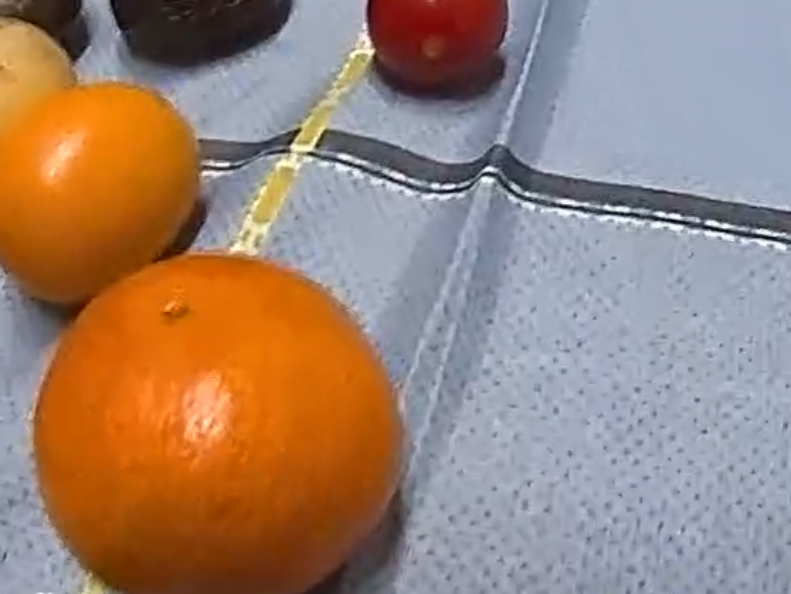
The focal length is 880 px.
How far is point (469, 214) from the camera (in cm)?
15.2
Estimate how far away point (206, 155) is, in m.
0.16
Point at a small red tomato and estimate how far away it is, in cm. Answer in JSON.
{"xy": [438, 2], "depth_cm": 15.5}
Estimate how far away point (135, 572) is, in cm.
9.0
